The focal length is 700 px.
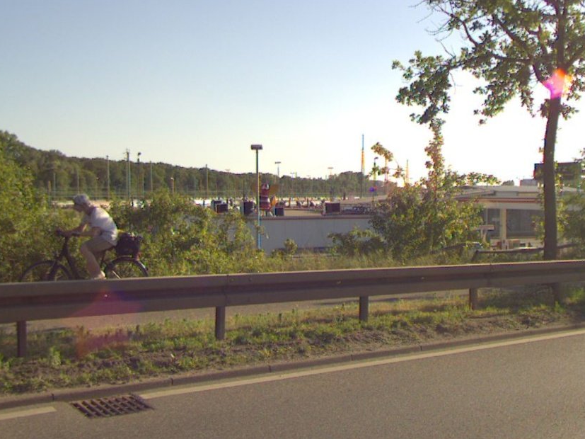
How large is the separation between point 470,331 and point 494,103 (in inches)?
204

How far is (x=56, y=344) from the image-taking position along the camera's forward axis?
6.45 m

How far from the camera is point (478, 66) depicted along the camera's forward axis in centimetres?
1170

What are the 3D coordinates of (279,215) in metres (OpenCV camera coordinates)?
(-0.73, -0.19, 39.69)

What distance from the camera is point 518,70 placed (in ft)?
37.7

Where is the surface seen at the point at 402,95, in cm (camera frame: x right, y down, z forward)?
(195, -209, 1231)

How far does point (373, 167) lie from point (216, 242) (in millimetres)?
4728

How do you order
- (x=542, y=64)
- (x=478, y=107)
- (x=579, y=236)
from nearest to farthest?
(x=542, y=64), (x=478, y=107), (x=579, y=236)

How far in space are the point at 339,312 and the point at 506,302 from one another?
294 cm

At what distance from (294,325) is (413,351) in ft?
4.63

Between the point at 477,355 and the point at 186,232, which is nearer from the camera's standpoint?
the point at 477,355

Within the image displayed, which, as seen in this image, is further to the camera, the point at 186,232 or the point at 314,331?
the point at 186,232

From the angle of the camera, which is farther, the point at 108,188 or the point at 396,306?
the point at 108,188

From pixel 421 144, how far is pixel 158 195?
23.9 ft

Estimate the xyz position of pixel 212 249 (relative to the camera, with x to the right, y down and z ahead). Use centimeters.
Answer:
(-140, 51, 1223)

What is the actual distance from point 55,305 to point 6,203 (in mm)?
4744

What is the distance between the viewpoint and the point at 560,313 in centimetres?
960

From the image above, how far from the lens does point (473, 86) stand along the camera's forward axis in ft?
39.5

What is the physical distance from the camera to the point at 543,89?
38.5 feet

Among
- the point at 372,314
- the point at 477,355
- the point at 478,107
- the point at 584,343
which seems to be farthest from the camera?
the point at 478,107

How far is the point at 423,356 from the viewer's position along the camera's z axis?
283 inches

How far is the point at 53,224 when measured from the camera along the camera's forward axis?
34.1ft

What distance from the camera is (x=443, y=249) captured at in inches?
608
